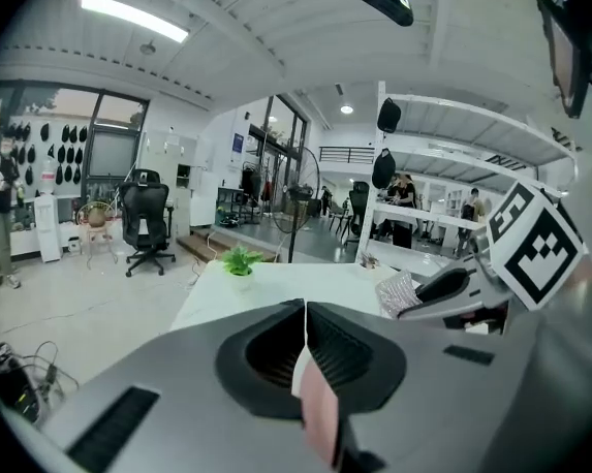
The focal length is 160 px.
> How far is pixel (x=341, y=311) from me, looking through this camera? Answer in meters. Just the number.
0.09
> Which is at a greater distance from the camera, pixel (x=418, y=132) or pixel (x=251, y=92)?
pixel (x=251, y=92)
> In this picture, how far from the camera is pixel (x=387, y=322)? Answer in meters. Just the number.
0.07
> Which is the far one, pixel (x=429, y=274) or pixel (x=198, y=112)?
pixel (x=198, y=112)
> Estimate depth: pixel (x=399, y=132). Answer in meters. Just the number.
1.22
